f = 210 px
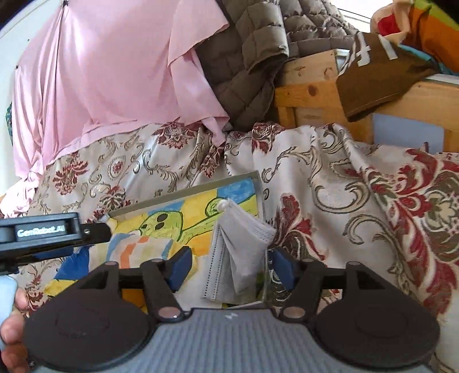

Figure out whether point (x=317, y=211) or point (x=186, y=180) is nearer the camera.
point (x=317, y=211)

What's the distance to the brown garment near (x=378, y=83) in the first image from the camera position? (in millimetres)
212

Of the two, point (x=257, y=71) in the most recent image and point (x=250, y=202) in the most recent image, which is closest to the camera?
point (x=250, y=202) in the most recent image

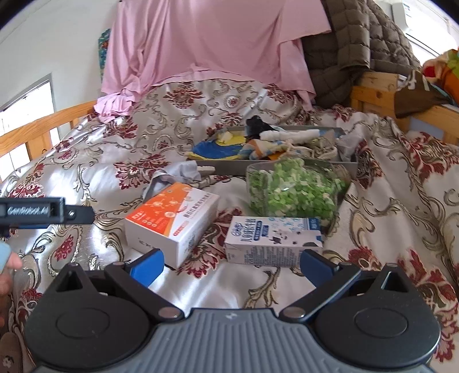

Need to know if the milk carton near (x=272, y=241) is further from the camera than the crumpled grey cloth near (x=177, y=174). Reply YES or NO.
NO.

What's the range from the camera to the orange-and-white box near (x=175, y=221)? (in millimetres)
242

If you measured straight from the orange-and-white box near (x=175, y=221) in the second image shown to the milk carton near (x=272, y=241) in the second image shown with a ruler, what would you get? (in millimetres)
114

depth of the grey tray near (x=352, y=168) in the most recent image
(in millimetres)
332

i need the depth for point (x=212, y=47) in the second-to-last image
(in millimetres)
538

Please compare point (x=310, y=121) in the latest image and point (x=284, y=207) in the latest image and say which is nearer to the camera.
point (x=284, y=207) in the latest image

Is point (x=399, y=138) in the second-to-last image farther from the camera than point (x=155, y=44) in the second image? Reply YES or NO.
NO.

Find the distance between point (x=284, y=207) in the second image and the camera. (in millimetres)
274

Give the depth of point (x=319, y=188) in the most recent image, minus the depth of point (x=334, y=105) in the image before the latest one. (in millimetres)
-51

